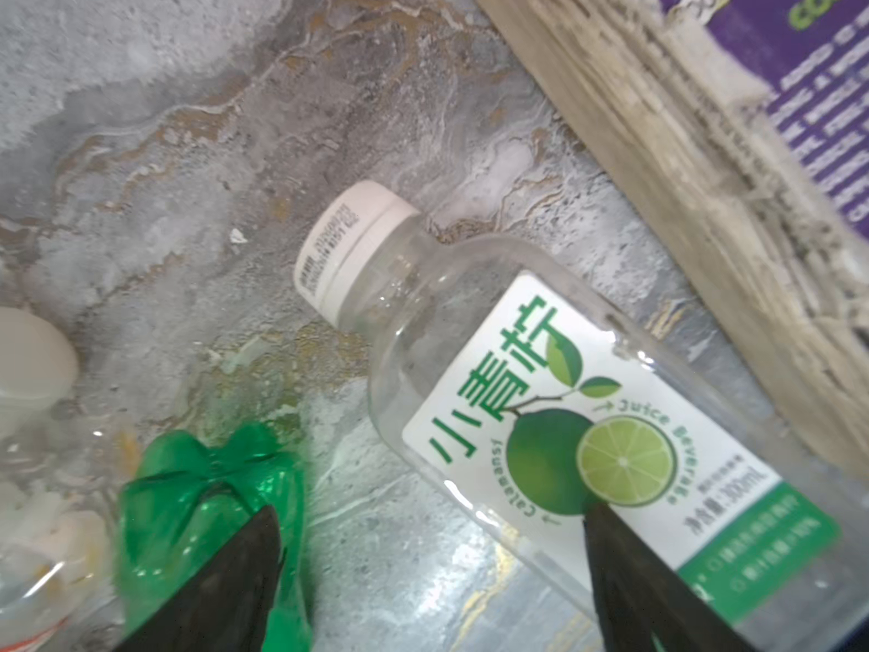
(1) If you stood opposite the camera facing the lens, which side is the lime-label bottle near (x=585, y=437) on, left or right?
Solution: Left
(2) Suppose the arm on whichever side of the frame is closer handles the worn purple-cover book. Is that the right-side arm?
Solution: Yes
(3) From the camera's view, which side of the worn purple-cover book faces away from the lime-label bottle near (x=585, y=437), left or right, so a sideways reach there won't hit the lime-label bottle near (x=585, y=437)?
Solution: Right
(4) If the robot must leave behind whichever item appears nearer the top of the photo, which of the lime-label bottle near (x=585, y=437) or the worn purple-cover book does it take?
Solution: The lime-label bottle
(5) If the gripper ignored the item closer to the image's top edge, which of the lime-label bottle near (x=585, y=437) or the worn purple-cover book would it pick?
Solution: The lime-label bottle
